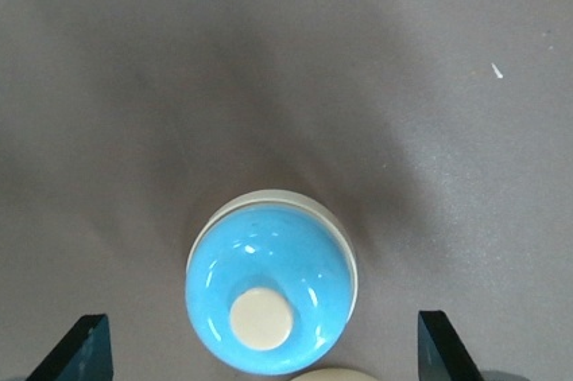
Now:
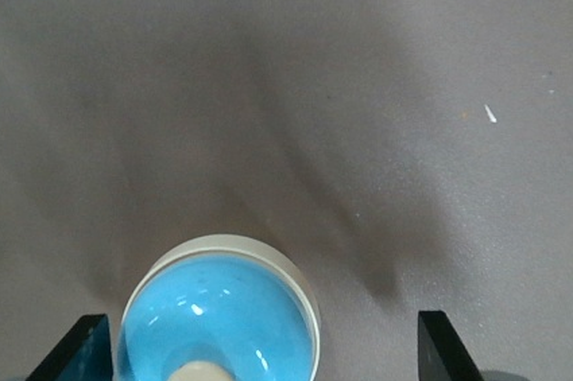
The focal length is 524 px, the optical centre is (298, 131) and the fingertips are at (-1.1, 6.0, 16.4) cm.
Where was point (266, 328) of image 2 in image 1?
[312, 262]
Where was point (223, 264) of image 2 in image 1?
[271, 212]
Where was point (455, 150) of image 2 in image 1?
[467, 104]
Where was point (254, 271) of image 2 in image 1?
[298, 217]
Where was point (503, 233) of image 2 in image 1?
[513, 176]
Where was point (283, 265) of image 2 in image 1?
[322, 212]
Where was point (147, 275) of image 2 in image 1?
[207, 225]
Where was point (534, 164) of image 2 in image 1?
[538, 113]
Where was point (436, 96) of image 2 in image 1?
[448, 58]
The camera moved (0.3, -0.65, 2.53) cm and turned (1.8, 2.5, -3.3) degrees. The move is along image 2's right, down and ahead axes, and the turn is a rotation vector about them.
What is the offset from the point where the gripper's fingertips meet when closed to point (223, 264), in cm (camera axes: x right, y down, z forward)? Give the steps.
Match in image 1: (271, 212)
Lens distortion: small
With the camera's turn undone = (271, 212) rotated by (-1.8, -2.5, 3.3) degrees = (243, 227)
Disparity in y = 227 - 264 = -37 px
Pixels from centre = 227 - 131 = 96 px
Depth = (focal length · move down - pixels from centre · move ahead) / disparity = (524 · (-0.65) - 96 · 2.53) / (-37) = (-340.6 - 242.88) / (-37) = -583.48 / (-37) = 15.8 cm
Right of the camera = (x - centre x) · depth / focal length = (223 - 298) · 15.8 / 524 = -2.3 cm
Down from the camera = (y - centre y) · depth / focal length = (264 - 131) · 15.8 / 524 = 4.0 cm
Offset = (right, down, depth) - fingertips = (-2.3, 4.0, 15.8) - (-1.1, 6.0, 16.4) = (-1.2, -2.0, -0.6) cm
Between the fingers? no
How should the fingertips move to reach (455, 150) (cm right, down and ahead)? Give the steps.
Match in image 1: (467, 104)
Lens distortion: small
With the camera's turn undone = (467, 104) rotated by (-1.8, -2.5, 3.3) degrees = (443, 130)
Disparity in y = 130 - 150 = -20 px
Pixels from centre = 130 - 131 = -1 px
Depth = (focal length · move down - pixels from centre · move ahead) / disparity = (524 · (-0.65) - (-1) · 2.53) / (-20) = (-340.6 - (-2.53)) / (-20) = -338.07 / (-20) = 16.9 cm
Right of the camera = (x - centre x) · depth / focal length = (455 - 298) · 16.9 / 524 = 5.1 cm
Down from the camera = (y - centre y) · depth / focal length = (150 - 131) · 16.9 / 524 = 0.6 cm
Offset = (right, down, depth) - fingertips = (5.1, 0.6, 16.9) - (-1.1, 6.0, 16.4) = (6.2, -5.4, 0.5) cm
Between the fingers? no
